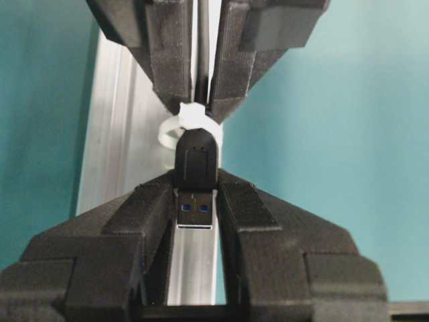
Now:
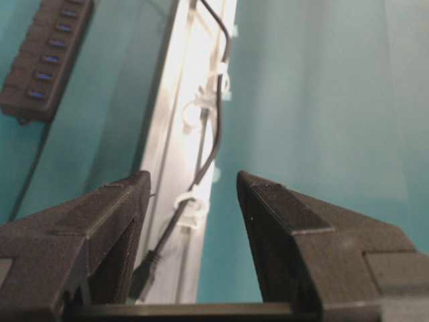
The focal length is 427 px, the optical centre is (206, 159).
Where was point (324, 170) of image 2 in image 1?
[410, 36]
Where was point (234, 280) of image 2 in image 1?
hidden
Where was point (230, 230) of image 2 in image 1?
[265, 156]
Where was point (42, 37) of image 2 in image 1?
out of view
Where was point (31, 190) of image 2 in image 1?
out of view
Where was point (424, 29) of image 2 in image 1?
out of view
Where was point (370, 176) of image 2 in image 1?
out of view
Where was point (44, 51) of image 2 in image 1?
out of view
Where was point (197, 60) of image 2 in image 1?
out of view
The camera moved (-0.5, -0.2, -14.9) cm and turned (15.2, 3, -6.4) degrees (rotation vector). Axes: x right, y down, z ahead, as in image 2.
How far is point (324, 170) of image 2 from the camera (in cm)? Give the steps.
Match in image 1: (410, 36)
Lens distortion: small
Corrected for the turn = (410, 36) rotated by (-15.2, -3, 6.4) degrees = (383, 174)
Parallax in x = 383 − 324 = 59 px
Pixels from centre = 383 − 206 = 177 px
Depth = (focal length × move right − pixels from centre × move ahead) ÷ parallax = (427 × (-0.5) − 177 × (-14.9)) ÷ 59 = (-213.5 − (-2637.3)) ÷ 59 = 2423.8 ÷ 59 = 41.1 cm
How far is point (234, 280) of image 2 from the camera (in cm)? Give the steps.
Match in image 1: hidden, so can't triangulate
Estimated depth ≈ 33.9 cm
